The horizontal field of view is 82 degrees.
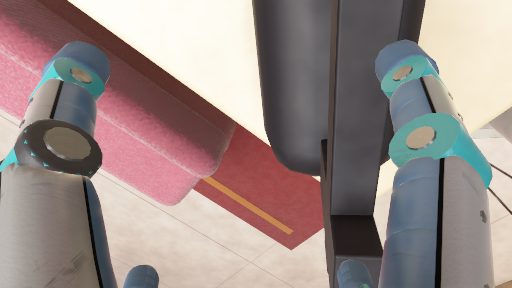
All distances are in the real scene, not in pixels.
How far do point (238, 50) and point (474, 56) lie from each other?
321 millimetres

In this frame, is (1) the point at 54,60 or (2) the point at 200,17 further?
(2) the point at 200,17

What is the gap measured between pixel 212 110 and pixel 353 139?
0.819m

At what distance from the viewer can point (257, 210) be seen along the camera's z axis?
5.555 feet

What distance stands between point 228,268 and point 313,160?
6.382 ft

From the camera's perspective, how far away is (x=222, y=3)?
401 millimetres

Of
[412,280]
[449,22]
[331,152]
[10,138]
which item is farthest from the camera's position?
[10,138]

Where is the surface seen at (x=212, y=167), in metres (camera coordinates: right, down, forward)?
(-0.109, 0.059, 0.741)

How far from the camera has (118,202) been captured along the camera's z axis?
6.012 ft

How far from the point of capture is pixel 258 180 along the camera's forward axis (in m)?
1.583

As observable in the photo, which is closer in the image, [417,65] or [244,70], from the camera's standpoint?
[417,65]

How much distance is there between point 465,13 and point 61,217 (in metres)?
0.472

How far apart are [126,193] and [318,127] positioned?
173.8 centimetres

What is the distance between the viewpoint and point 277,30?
25.9cm

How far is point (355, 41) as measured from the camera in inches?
5.79

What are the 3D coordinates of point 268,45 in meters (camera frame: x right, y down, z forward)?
(0.012, -0.092, 0.276)

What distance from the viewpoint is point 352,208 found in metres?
0.205

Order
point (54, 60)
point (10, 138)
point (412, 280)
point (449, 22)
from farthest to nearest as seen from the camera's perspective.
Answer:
1. point (10, 138)
2. point (449, 22)
3. point (54, 60)
4. point (412, 280)

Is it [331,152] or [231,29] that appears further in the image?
[231,29]

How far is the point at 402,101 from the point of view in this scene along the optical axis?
7.4 cm

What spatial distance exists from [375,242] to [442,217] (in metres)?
0.153

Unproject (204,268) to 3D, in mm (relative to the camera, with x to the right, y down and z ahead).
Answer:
(-362, 876, 2086)

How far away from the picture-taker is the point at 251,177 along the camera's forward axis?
157.8cm
